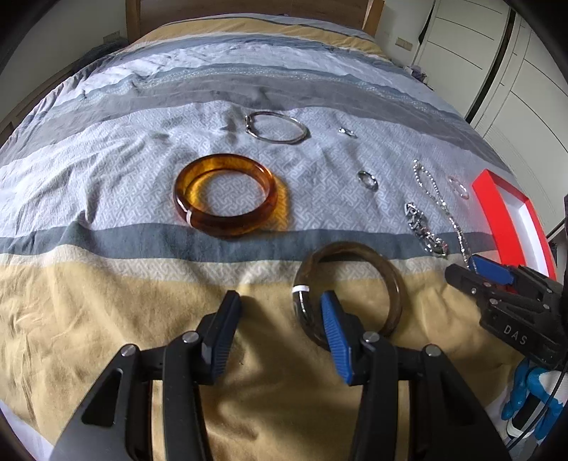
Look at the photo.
### distance camera point 305,154
Answer in a sentence.
It's about 19.0 centimetres away.

### Estimate depth: point 351,391. Tell me briefly.
Looks like 9.3 centimetres.

### Which is farther from the spot the photo was taken from, point 318,101 or point 102,317? Answer in a sentence.
Point 318,101 sits farther back.

### Who's closer to the camera, point 420,146 or point 312,142? Tell me briefly.
Looks like point 312,142.

### Between point 305,154 and point 318,101, what's the distance? Answer in a sentence.
They're about 13.3 centimetres apart.

### How far is point 168,264 from where the picture was taken? Answer in a sentence.
The depth is 11.7 centimetres.

